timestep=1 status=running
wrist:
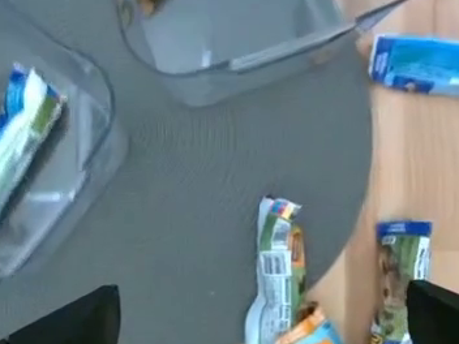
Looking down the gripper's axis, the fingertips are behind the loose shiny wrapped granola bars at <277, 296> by 17 cm.
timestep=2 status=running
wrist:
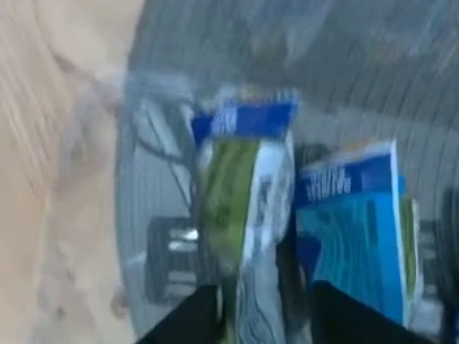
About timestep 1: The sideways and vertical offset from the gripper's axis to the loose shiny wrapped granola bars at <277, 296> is 3 cm to the right and 10 cm down.
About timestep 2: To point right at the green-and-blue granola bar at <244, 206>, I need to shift 0 cm to the left and 2 cm up.
